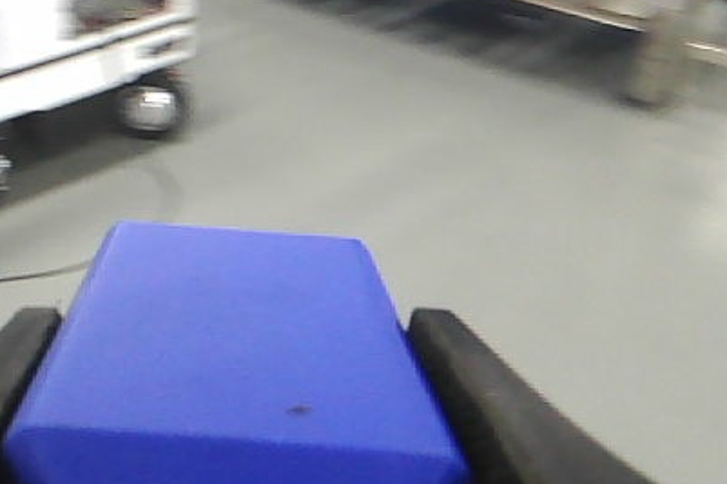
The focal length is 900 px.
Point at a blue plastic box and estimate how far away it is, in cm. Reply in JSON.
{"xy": [229, 443], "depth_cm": 8.9}
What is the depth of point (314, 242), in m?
0.16
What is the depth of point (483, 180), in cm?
217.9
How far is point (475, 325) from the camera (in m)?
1.70
